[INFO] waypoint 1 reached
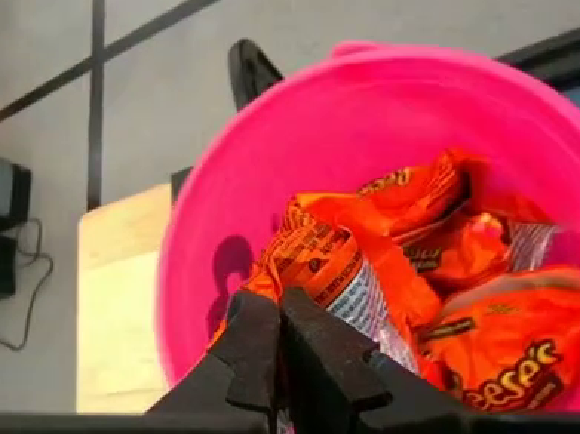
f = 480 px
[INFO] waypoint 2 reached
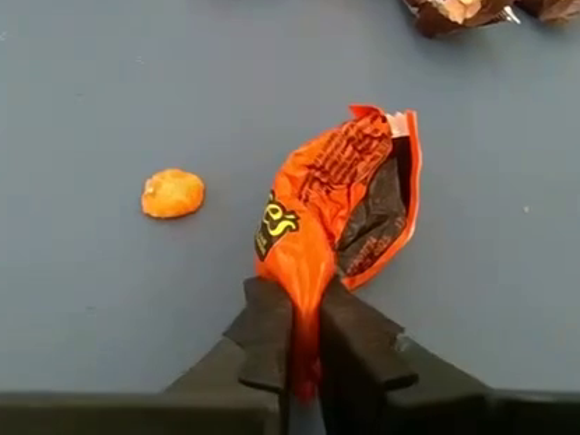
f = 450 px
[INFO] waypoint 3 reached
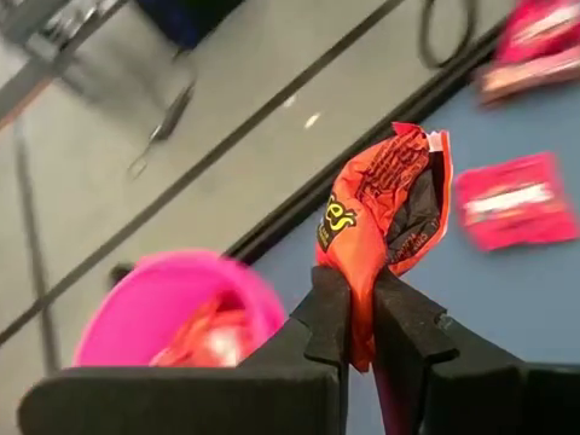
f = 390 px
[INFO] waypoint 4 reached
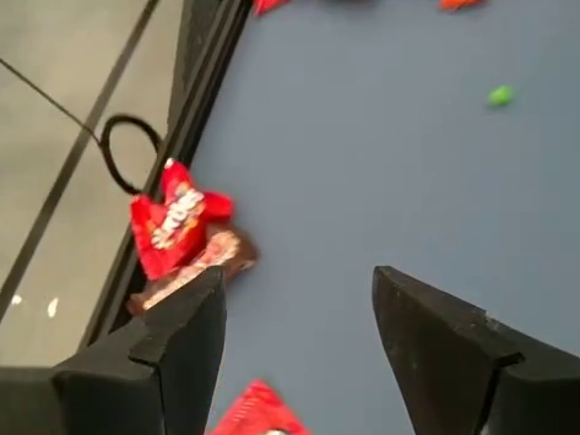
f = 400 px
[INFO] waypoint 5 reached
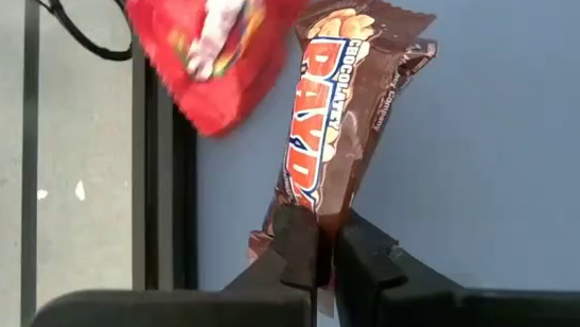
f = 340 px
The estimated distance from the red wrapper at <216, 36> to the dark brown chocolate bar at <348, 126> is 0.066 meters.
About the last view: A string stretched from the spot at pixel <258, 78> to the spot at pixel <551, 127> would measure 0.106 meters.
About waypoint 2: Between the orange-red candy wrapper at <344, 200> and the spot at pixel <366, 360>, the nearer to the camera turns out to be the spot at pixel <366, 360>.
